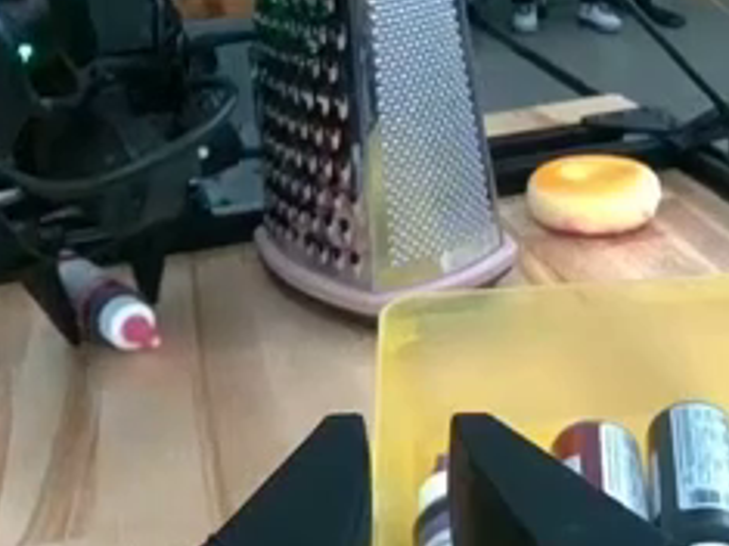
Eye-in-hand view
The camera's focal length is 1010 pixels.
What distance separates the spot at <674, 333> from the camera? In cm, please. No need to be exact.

About 45 cm.

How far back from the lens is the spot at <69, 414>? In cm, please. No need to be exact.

About 51 cm.

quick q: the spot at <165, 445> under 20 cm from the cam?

No.

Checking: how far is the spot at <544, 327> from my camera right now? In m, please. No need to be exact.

About 0.45 m.

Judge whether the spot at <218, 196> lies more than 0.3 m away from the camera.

Yes.

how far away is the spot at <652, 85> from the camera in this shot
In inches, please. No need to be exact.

About 135 in.

